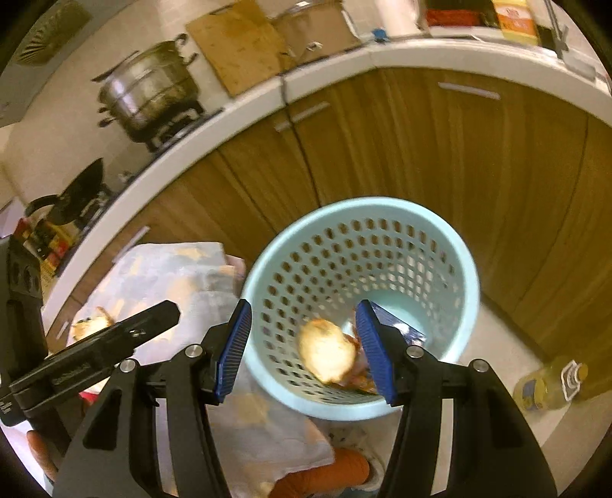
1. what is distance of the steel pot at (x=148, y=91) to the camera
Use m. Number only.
0.426
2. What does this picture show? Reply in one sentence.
A black gripper reaches towards a pale blue-green perforated basket holding a few items in a kitchen with wooden cabinets, a pale counter and cookware on a stove.
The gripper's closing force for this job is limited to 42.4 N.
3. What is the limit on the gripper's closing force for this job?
The closing force is limited to 42.4 N.
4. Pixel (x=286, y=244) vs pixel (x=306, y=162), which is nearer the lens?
pixel (x=286, y=244)
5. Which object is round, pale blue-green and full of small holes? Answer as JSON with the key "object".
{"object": "plastic basket"}
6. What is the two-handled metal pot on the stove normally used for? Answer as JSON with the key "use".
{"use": "cooking food"}
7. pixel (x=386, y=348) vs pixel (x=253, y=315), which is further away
pixel (x=253, y=315)
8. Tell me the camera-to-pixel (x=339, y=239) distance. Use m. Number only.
0.354
